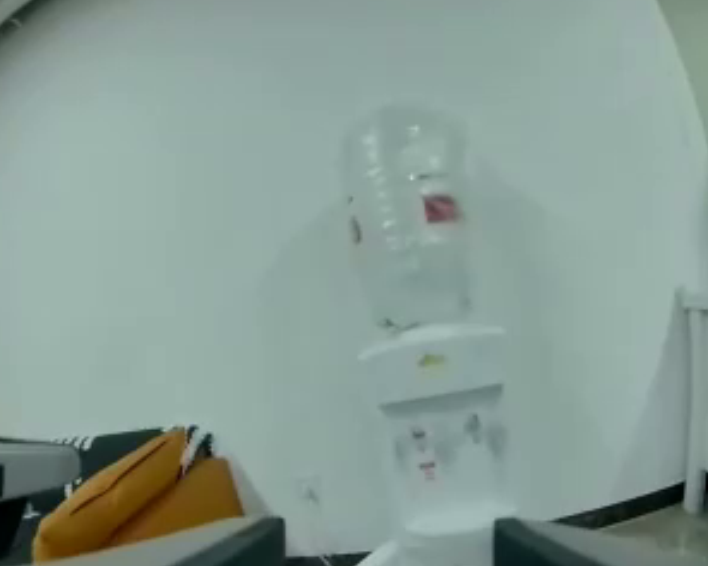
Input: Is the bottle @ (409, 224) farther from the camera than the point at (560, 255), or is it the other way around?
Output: point at (560, 255)
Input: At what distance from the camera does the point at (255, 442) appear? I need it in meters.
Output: 1.10
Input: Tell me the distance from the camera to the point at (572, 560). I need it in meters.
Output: 0.05
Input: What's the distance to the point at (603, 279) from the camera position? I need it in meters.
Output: 0.97
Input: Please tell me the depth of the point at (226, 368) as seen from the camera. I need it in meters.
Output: 1.13
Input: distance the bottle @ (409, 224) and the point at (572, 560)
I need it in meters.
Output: 0.70
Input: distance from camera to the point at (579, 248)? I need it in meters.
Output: 0.99
